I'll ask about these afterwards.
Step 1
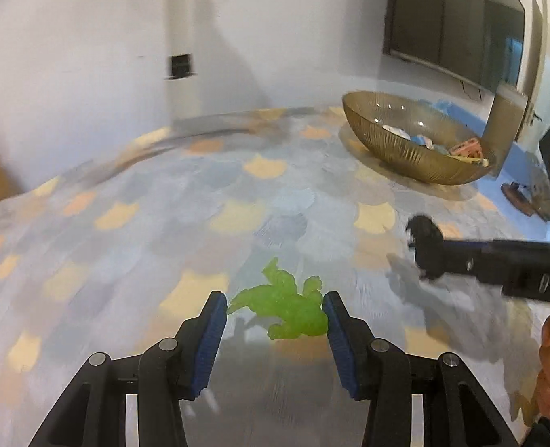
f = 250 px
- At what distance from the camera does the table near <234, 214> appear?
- 24.3 centimetres
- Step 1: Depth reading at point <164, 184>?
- 25.8 centimetres
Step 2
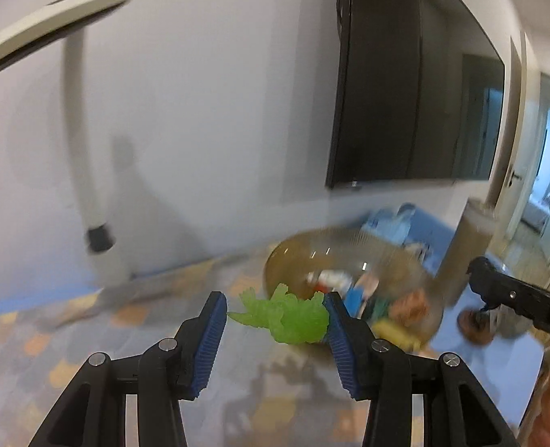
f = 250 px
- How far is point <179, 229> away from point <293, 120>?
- 26.6 centimetres
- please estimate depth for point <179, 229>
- 39.2 centimetres
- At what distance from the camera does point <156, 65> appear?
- 25.9 centimetres
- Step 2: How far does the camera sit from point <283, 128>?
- 39.7 centimetres
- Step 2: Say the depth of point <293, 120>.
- 39.7 centimetres
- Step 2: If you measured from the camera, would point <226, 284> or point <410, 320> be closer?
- Point <410, 320>
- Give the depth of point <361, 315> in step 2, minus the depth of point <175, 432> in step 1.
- 28.2 centimetres
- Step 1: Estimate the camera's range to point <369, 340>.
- 7.6 centimetres
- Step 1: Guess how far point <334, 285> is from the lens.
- 19.0 centimetres
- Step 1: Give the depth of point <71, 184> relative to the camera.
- 26.2 centimetres
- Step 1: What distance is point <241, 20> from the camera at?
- 29.6 centimetres
